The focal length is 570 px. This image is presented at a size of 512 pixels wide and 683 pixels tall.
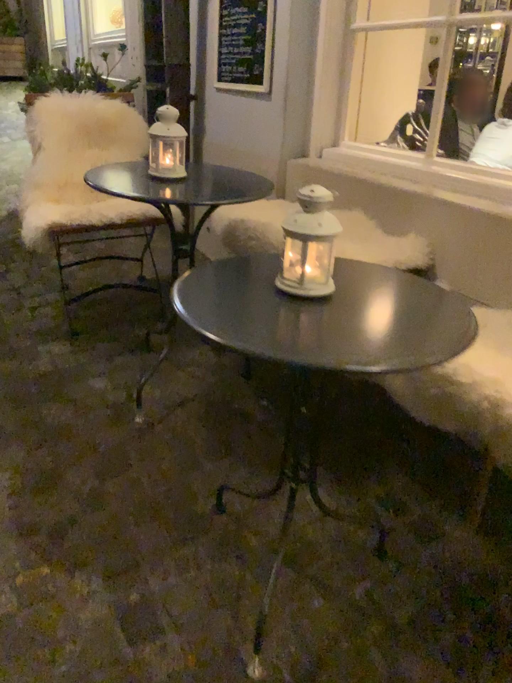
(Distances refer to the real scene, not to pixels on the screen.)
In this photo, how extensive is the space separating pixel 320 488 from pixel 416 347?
2.83 feet

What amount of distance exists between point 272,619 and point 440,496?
24.9 inches

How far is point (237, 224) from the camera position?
2.14 meters

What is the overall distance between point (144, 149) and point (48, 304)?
32.6 inches

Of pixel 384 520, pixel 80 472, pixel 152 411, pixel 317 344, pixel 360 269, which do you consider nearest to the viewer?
pixel 317 344

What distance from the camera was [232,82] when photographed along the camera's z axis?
8.91 ft

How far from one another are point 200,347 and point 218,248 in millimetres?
535

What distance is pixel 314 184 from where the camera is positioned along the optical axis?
227 centimetres

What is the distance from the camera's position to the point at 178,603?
4.42 ft

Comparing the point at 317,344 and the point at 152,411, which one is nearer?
the point at 317,344

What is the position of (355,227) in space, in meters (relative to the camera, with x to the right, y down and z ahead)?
(0.35, -0.38, 2.02)

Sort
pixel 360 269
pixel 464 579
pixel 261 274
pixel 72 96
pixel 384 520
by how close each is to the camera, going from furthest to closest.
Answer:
1. pixel 72 96
2. pixel 384 520
3. pixel 464 579
4. pixel 360 269
5. pixel 261 274

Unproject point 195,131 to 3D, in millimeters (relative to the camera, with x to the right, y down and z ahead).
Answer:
(-311, -1049, 2924)

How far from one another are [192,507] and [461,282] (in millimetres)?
1040

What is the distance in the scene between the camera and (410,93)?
103 inches

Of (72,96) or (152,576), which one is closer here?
(152,576)

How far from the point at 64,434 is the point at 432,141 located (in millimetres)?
1642

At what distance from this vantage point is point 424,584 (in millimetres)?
1419

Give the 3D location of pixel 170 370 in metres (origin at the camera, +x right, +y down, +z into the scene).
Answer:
(-0.33, 0.14, 2.20)

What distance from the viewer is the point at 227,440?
1842mm

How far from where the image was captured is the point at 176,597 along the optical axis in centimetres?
136

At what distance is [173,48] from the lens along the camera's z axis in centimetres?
289
